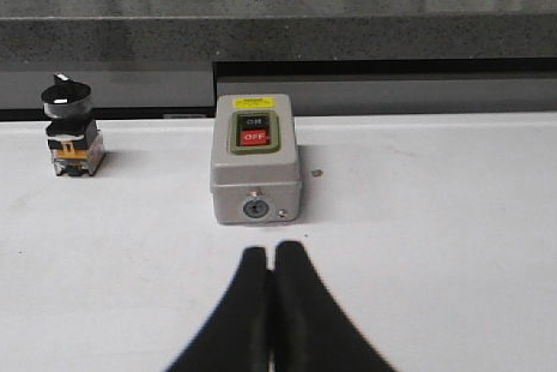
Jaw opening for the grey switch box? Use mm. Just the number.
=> 55
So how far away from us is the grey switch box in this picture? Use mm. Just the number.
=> 376
